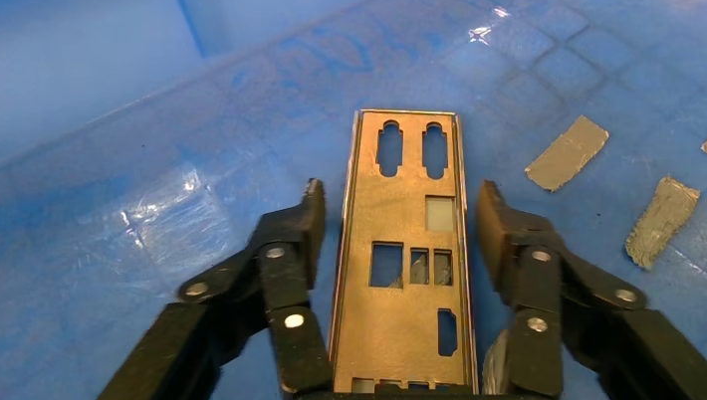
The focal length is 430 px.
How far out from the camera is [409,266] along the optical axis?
16.8 cm

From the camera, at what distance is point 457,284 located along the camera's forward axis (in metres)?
0.163

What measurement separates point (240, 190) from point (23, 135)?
118 mm

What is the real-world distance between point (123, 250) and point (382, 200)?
11.2 centimetres

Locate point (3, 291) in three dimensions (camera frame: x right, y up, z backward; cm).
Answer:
(-14.1, -3.7, -18.4)

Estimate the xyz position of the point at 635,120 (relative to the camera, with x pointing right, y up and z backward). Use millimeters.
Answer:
(144, 40, -210)

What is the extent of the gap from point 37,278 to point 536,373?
0.639 feet

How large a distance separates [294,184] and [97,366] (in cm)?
10.2

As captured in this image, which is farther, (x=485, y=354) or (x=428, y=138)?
(x=428, y=138)

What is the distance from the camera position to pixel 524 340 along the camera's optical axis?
0.091 metres

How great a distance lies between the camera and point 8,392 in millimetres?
163

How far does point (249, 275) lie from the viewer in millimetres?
123

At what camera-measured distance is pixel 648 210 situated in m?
0.183

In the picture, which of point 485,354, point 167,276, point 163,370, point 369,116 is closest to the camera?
point 163,370

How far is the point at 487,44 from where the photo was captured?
0.244 meters

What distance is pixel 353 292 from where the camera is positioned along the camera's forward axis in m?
0.164

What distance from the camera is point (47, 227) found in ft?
0.654

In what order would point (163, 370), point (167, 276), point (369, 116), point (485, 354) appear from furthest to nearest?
point (369, 116), point (167, 276), point (485, 354), point (163, 370)

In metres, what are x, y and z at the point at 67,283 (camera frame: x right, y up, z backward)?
(-0.116, -0.034, -0.184)

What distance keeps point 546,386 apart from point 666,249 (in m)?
0.133

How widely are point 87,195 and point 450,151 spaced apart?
0.555 ft

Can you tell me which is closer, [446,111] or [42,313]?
[42,313]

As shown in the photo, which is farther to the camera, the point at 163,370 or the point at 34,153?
the point at 34,153
